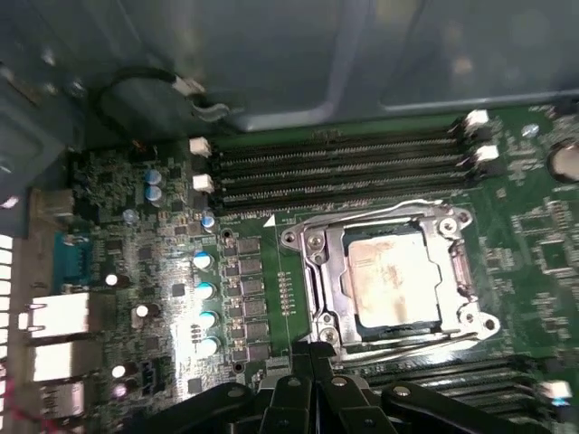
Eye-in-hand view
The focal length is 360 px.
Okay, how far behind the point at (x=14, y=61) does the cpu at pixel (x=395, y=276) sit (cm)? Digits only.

5.8

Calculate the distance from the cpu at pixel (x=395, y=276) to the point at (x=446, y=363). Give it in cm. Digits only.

4.8

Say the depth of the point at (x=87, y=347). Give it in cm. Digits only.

15.9

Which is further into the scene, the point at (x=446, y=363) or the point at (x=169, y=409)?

point at (x=446, y=363)

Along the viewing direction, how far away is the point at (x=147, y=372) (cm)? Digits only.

16.3

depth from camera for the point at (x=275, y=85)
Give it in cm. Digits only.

17.2

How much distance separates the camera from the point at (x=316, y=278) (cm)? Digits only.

17.9

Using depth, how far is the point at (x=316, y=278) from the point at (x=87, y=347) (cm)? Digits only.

10.9

